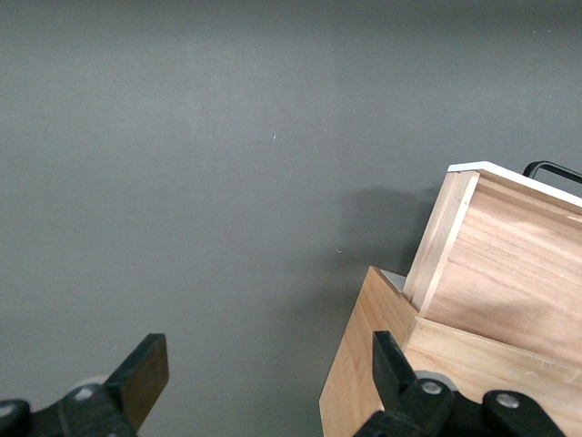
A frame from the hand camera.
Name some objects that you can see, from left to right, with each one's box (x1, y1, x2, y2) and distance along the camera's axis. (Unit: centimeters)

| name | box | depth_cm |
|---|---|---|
| wooden drawer box | [319, 268, 582, 437] | 37.3 |
| wooden drawer box | [404, 163, 582, 365] | 44.6 |

